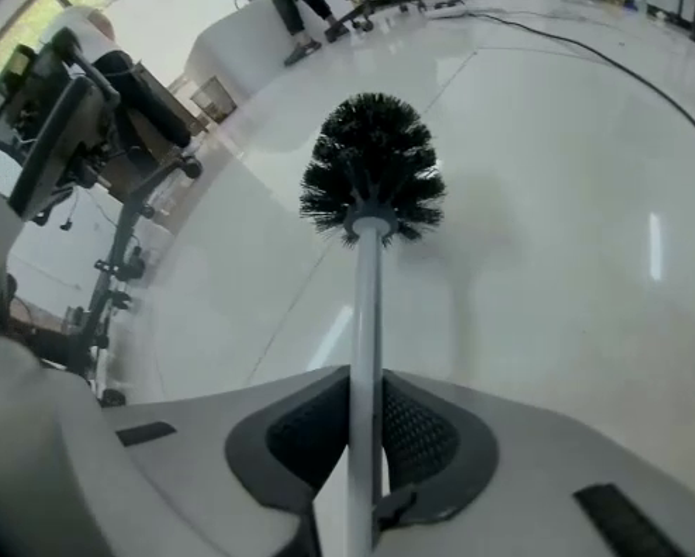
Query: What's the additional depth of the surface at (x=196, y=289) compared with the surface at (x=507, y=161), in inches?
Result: 6.3
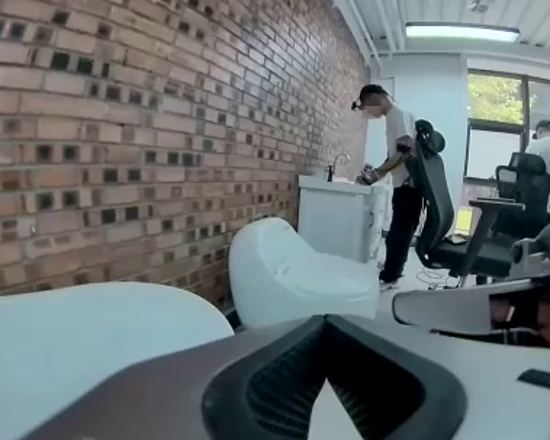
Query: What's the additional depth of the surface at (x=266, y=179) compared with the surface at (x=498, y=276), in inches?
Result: 21.8
